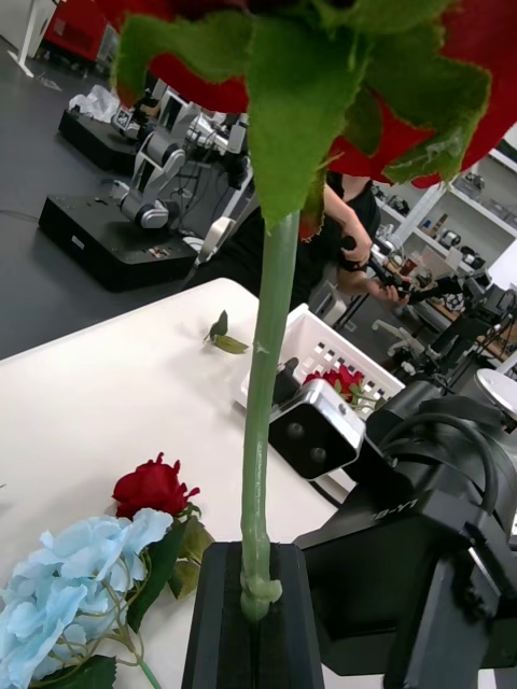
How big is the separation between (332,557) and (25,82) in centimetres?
508.5

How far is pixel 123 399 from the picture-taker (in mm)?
559

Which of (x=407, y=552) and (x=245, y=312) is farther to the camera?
(x=245, y=312)

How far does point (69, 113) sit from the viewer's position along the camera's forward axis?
10.832 ft

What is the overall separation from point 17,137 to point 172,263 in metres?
1.673

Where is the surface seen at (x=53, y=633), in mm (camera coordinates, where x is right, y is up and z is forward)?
(-137, -195, 282)

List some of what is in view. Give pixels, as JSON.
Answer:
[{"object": "red flower", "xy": [323, 65]}]

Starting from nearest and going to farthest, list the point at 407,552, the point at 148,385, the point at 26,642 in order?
the point at 407,552, the point at 26,642, the point at 148,385

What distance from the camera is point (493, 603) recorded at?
0.161 m

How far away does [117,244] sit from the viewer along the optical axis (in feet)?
6.870

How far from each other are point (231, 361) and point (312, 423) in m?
0.564

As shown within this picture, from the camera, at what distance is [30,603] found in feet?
0.995

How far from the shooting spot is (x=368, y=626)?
196 millimetres

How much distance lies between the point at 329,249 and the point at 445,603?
1.358 meters

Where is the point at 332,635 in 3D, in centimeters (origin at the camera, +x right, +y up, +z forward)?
(3.8, -14.4, 20.7)

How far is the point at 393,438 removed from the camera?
0.292 meters

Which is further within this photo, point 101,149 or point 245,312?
point 101,149

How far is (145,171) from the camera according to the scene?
215.7 centimetres
